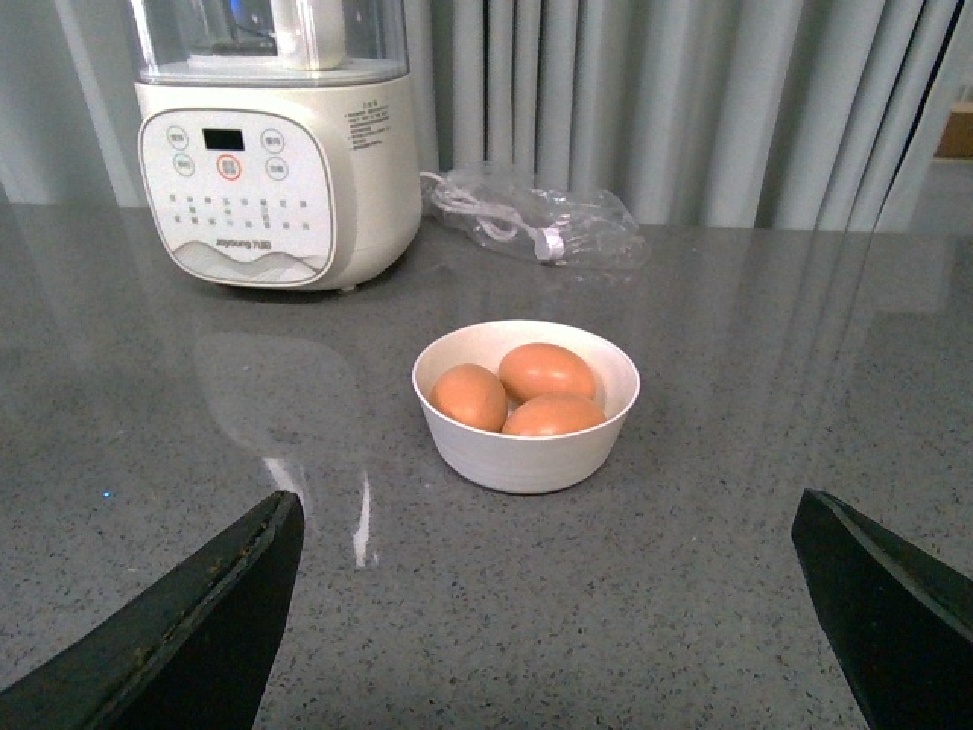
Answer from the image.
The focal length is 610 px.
Question: Check the distance from my fingertips to the white bowl at column 525, row 457.
A: 9 centimetres
B: 37 centimetres
C: 18 centimetres
D: 5 centimetres
Answer: C

